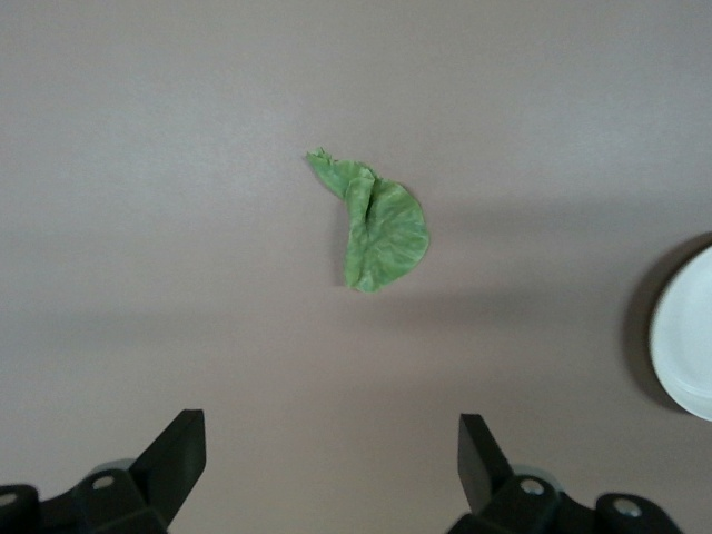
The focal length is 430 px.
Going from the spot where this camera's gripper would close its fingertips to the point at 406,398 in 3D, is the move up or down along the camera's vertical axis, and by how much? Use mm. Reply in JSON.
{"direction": "down", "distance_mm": 71}

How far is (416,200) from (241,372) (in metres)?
0.249

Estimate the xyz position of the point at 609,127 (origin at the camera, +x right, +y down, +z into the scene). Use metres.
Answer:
(0.232, -0.134, 0.398)

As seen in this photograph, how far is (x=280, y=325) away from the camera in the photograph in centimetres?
43.7

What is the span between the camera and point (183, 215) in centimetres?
41.5

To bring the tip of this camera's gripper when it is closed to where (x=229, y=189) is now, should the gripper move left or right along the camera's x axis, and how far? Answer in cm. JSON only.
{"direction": "left", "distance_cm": 11.3}

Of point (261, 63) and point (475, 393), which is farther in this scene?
point (475, 393)

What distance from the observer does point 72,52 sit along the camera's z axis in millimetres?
385

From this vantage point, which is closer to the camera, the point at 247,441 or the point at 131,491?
the point at 131,491

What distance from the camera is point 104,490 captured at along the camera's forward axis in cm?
10.5

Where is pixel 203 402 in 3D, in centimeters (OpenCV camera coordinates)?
(-16.5, 13.8, 45.4)

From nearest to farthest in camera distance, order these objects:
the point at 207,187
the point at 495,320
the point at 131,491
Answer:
the point at 131,491 → the point at 207,187 → the point at 495,320

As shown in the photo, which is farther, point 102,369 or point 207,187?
point 102,369

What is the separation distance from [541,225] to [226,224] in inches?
12.00

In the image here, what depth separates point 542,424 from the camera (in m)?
0.459

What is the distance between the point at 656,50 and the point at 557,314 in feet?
0.839

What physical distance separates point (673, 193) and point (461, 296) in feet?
0.736

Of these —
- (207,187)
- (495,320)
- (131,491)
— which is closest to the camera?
(131,491)

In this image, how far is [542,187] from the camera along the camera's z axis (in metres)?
0.409

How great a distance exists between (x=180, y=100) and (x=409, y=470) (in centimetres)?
44.0

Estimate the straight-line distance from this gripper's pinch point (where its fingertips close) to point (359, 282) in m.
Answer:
0.264

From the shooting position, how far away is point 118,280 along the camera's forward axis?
1.403ft

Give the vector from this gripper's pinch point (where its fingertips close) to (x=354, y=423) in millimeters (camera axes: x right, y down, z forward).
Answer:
(5, 99, 295)

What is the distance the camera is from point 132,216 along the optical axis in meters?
0.415

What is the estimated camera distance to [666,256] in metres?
0.421

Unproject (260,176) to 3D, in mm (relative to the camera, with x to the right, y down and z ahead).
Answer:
(-93, -90, 408)

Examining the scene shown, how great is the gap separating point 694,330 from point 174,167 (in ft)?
1.745
